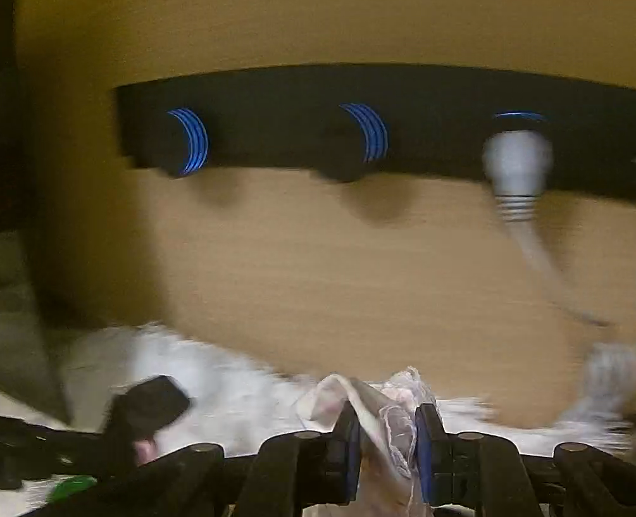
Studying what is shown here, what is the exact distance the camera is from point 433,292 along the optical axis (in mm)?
381

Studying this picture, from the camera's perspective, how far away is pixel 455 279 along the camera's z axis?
1.210 feet

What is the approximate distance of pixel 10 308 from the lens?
38.7 cm

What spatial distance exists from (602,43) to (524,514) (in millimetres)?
318

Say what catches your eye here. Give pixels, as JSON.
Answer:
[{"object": "crumpled pale pink-white cloth", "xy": [381, 432]}]

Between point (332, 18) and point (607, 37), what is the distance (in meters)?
0.198

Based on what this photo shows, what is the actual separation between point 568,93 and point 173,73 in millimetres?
320

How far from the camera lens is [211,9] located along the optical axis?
35.3 centimetres

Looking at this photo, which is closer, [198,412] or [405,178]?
[405,178]

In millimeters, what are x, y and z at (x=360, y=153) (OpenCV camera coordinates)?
(29, -75, 332)

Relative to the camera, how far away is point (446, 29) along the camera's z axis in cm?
29.7

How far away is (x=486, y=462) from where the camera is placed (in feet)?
0.244

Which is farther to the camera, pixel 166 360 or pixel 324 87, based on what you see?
pixel 166 360

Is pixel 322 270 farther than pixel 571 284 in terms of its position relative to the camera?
Yes

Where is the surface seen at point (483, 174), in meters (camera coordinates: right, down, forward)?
(0.116, -0.062, 0.321)

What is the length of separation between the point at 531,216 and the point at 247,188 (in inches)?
9.19

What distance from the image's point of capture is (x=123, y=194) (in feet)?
1.487

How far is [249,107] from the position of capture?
367 mm
